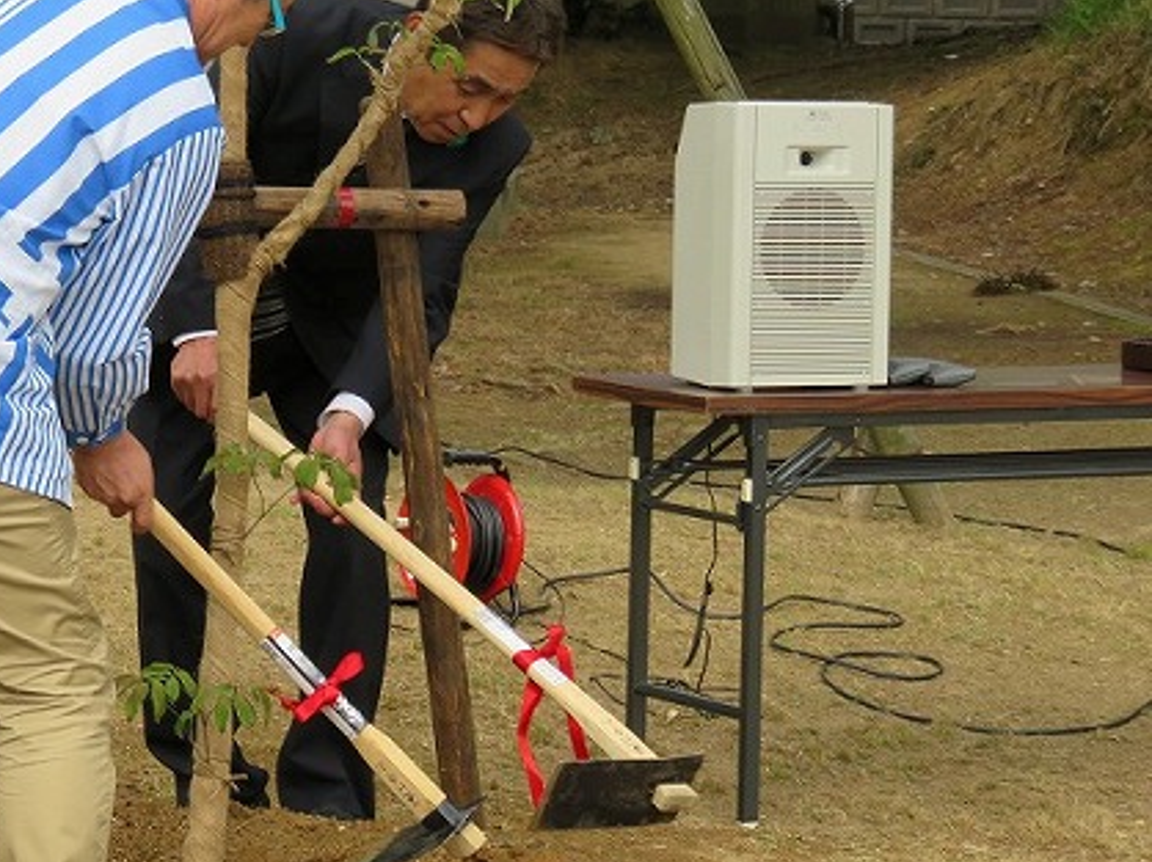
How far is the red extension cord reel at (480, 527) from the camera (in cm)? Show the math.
Endpoints: (479, 453), (491, 602)
True size ≈ 29.2 cm
Size in the image = √((491 - 479)² + (602 - 453)²) = 149 px
Focal length ≈ 2750 px
Depth = focal length · true size / size in the image = 2750 · 29.2 / 149 = 538.9 cm
